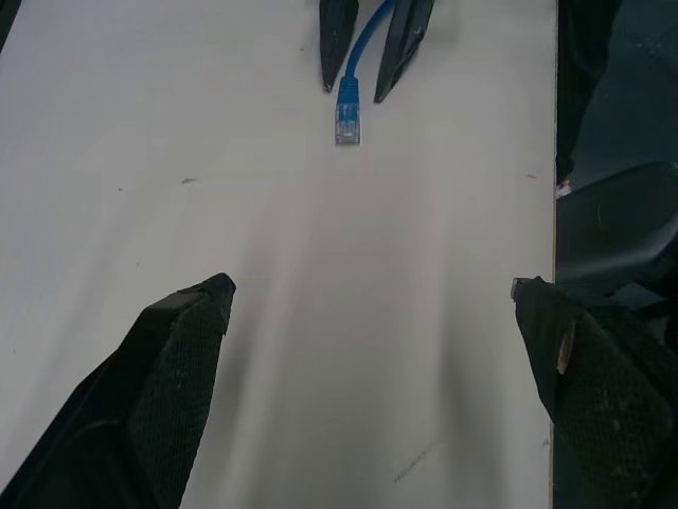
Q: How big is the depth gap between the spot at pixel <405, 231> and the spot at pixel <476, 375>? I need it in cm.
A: 2.8
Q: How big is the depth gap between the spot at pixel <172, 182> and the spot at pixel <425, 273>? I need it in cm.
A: 2.6
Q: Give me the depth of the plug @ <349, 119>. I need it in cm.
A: 20.0
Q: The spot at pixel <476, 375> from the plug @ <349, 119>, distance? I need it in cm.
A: 12.8
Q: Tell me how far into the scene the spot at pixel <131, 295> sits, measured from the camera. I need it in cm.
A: 17.2
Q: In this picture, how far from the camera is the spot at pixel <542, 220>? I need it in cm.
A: 17.9
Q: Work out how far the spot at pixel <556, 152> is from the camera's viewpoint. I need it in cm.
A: 19.6
